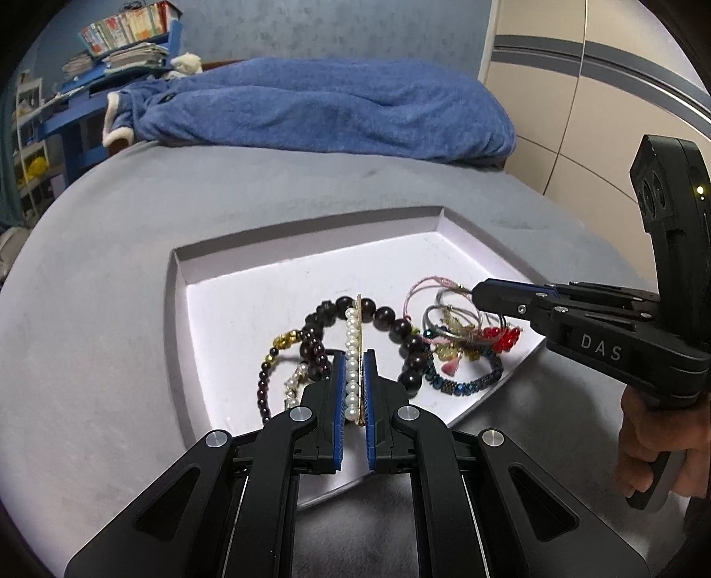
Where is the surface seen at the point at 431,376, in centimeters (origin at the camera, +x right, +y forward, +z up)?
(4.7, 15.8, -5.1)

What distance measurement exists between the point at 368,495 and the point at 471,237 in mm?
269

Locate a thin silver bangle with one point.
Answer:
(444, 303)

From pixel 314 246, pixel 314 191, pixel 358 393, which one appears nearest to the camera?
pixel 358 393

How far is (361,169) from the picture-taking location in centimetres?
51.5

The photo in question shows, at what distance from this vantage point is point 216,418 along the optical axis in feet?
0.40

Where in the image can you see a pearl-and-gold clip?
(351, 329)

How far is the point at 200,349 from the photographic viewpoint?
0.15 meters

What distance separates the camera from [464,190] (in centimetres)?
52.6

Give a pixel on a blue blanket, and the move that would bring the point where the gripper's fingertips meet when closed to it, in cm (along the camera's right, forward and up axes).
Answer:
(333, 107), offset (-6.3, 52.4, 57.2)

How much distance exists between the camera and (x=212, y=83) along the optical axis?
681 mm

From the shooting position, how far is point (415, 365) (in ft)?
0.52

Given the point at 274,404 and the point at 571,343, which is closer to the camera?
the point at 571,343

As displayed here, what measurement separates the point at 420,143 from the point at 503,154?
309 mm

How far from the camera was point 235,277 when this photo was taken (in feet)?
0.68

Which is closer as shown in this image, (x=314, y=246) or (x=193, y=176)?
(x=314, y=246)

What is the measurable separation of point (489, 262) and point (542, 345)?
10.8cm

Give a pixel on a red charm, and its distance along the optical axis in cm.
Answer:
(505, 340), 18.2 cm

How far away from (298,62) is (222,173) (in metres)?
0.70

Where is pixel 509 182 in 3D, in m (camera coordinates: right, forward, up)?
(0.492, 0.720, 0.354)

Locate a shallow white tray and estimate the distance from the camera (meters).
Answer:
(306, 231), 0.231 meters

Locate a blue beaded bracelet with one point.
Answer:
[461, 387]

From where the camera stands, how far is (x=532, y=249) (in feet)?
1.18
